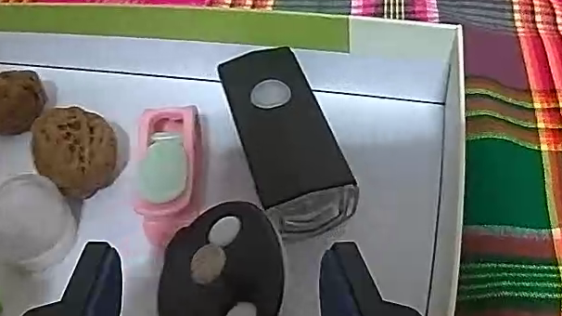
Q: If you scanned the image starting at its right edge, which would you reach last, the walnut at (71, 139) or the round button at (267, 93)?
A: The walnut.
Q: Which side of the image, left or right, is farther from the walnut?
A: Right.
